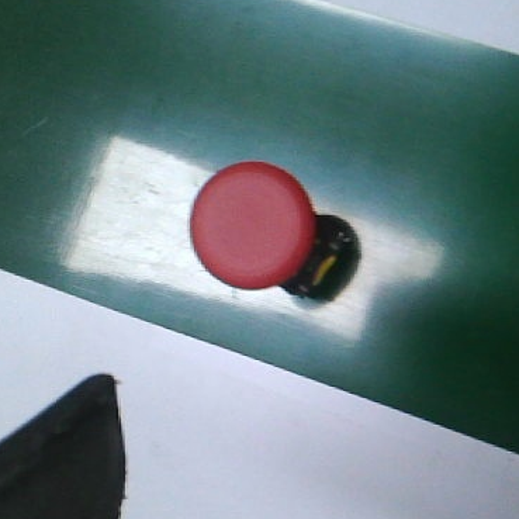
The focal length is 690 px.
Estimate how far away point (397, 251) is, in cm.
27.0
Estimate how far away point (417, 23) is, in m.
0.350
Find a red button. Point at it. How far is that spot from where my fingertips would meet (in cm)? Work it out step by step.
Where the fingertips would meet: pixel (367, 425), depth ~ 11.7 cm
Red button: pixel (252, 213), depth ~ 14.2 cm
Ahead = object depth - fingertip depth = 14.2 - 11.7 = 2.5 cm
Right of the fingertips ~ -2.3 cm
Down from the fingertips ~ -3.7 cm
Distance = sqrt(ahead**2 + right**2 + down**2) = sqrt(2.5**2 + (-2.3)**2 + (-3.7)**2) = 5.0 cm
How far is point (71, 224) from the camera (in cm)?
28.5
